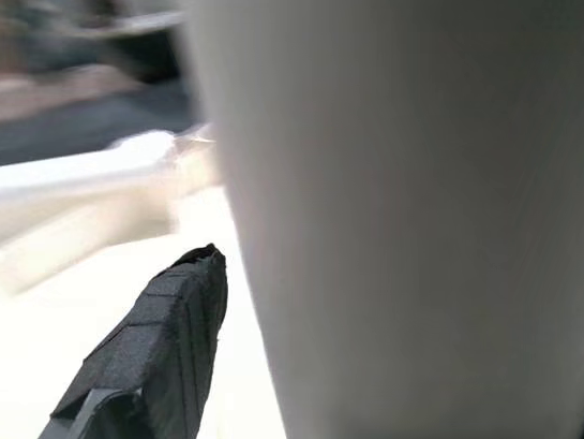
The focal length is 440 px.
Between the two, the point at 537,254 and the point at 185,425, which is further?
the point at 185,425

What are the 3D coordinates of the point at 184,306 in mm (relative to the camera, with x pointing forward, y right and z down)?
(75, -18, 15)

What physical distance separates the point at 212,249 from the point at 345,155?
6.0 cm

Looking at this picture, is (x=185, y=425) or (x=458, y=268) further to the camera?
(x=185, y=425)

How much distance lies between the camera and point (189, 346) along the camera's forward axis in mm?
75

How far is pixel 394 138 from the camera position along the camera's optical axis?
1.64 inches

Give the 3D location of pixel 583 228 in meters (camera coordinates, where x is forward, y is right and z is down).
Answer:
(0.043, 0.030, 0.001)

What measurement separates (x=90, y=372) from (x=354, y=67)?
0.055m

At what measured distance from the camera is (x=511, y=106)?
1.48 inches

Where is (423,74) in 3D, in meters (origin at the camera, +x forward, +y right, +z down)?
(0.038, 0.011, -0.013)

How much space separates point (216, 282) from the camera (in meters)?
0.093

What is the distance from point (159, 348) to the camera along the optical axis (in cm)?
6.5

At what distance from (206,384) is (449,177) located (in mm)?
64

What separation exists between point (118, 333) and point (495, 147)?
2.36 inches

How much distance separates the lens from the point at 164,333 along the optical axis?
0.224ft

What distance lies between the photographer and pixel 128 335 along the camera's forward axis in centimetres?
6.8

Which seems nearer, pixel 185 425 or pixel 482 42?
pixel 482 42

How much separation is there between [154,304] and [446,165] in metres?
0.055

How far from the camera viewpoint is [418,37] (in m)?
0.036

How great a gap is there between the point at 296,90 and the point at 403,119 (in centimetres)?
1.2

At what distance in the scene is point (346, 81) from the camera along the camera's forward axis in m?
0.041
